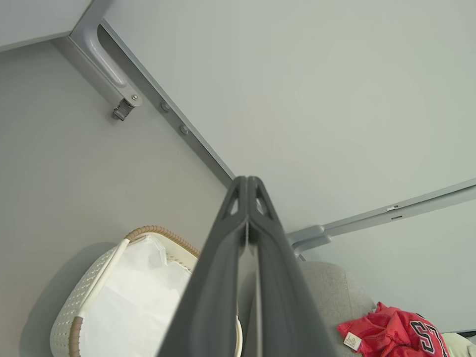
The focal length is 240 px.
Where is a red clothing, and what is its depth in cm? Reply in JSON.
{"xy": [396, 333], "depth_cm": 49.4}
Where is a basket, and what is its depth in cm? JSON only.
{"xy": [183, 253], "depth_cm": 48.3}
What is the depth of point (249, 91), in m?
0.662
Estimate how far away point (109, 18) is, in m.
0.605
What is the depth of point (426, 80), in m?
0.561
